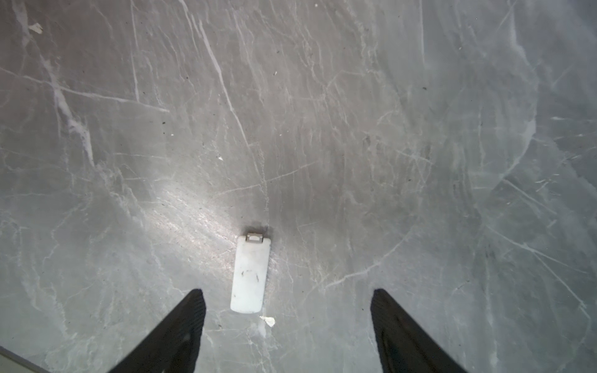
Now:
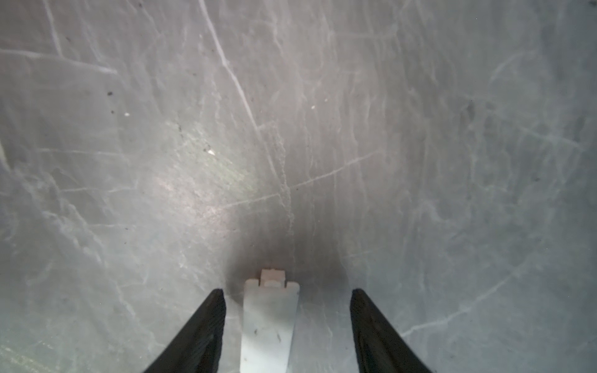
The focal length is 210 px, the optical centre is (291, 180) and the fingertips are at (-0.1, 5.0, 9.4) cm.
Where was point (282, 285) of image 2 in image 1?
[260, 240]
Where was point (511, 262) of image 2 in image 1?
[401, 231]
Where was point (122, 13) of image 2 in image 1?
[176, 81]
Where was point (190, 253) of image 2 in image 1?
[202, 221]
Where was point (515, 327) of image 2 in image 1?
[410, 276]
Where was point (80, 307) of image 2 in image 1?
[123, 259]
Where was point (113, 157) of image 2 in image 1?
[160, 159]
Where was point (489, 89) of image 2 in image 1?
[376, 129]
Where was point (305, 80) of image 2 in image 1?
[276, 120]
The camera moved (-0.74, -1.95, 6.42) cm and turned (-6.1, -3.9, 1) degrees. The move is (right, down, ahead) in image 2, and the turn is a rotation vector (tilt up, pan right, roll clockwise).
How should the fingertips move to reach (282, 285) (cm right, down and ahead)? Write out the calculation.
In image 1: (260, 240)
Lens distortion: small
With the camera's turn undone = (260, 240) rotated by (6.1, 3.9, -1) degrees = (276, 216)
Shift in y = 216 - 285 = -69 px
Pixels from centre = 216 - 180 = 36 px
Depth = (focal length · move down - pixels from centre · move ahead) / shift = (210 · (-1.95) - 36 · 6.42) / (-69) = (-409.5 - 231.12) / (-69) = -640.62 / (-69) = 9.3 cm
Right of the camera ≈ -0.4 cm
Down from the camera ≈ 4.4 cm
From the fingertips = (right, down, depth) - fingertips = (-0.4, 4.4, 9.3) - (-0.1, 5.0, 9.4) = (-0.3, -0.6, -0.1) cm
Between the fingers? yes
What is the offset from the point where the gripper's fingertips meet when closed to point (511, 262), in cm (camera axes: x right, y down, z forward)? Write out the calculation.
In image 1: (401, 231)
Lens distortion: small
With the camera's turn undone = (401, 231) rotated by (6.1, 3.9, -1) degrees = (418, 207)
Shift in x = 418 - 511 = -93 px
Pixels from centre = 418 - 291 = 127 px
Depth = (focal length · move right - pixels from centre · move ahead) / shift = (210 · (-0.74) - 127 · 6.42) / (-93) = (-155.4 - 815.34) / (-93) = -970.74 / (-93) = 10.4 cm
Right of the camera ≈ 10.9 cm
Down from the camera ≈ 3.8 cm
From the fingertips = (right, down, depth) - fingertips = (10.9, 3.8, 10.4) - (-0.1, 5.0, 9.4) = (11.0, -1.2, 1.0) cm
Between the fingers? no
